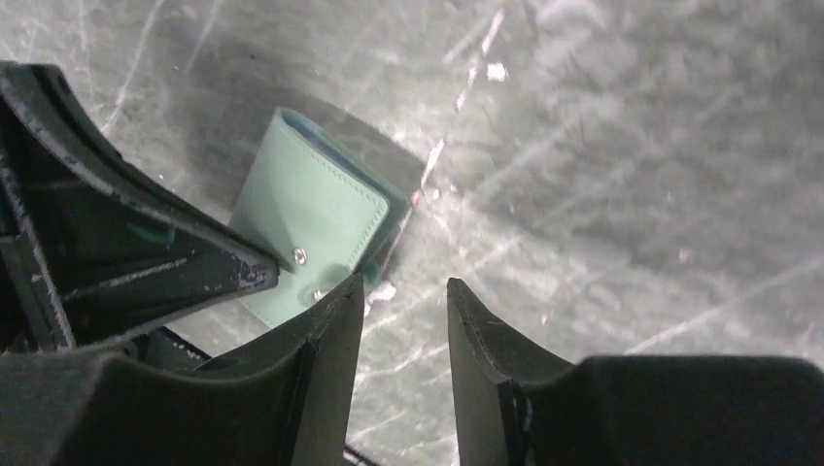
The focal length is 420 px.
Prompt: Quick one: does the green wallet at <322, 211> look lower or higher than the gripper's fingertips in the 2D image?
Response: higher

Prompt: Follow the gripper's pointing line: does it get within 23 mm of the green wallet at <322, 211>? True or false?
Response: false

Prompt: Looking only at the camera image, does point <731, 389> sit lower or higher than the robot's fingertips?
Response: lower

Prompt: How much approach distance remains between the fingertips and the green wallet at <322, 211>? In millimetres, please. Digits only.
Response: 48

